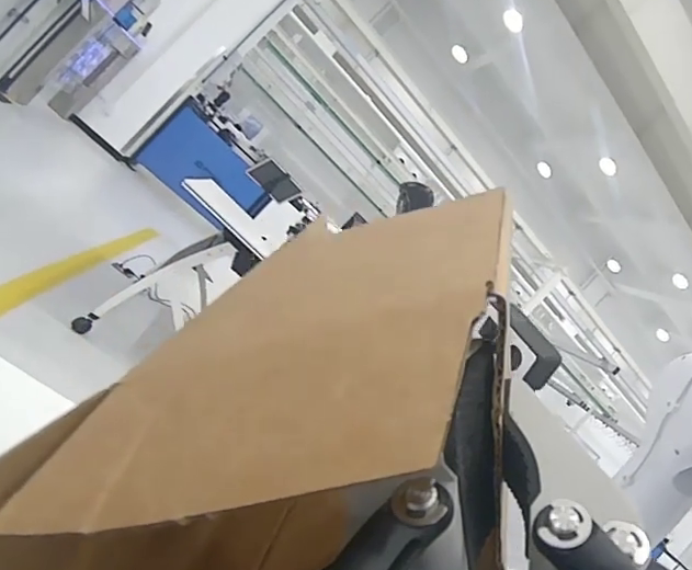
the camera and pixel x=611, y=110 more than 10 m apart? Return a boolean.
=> false
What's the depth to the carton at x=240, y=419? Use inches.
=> Somewhere near 3.6 in.
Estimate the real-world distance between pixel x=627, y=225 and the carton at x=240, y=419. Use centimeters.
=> They're about 650.5 cm apart.
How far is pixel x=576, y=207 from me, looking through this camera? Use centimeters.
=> Maybe 618.9 cm.
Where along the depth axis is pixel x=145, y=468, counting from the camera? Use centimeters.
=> Close to 8.5 cm.
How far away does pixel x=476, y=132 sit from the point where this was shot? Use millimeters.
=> 6468 mm.
